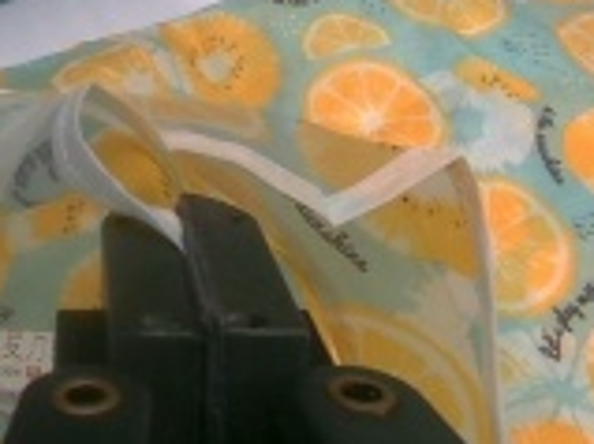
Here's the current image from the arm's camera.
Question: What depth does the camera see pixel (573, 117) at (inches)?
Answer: 12.0 inches

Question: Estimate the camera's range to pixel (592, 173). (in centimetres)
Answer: 29.1 centimetres

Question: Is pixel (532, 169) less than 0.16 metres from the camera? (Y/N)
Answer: N

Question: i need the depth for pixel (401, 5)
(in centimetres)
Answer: 32.3 centimetres

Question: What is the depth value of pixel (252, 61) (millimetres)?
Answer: 293 millimetres

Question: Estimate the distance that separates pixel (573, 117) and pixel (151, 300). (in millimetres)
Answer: 245 millimetres

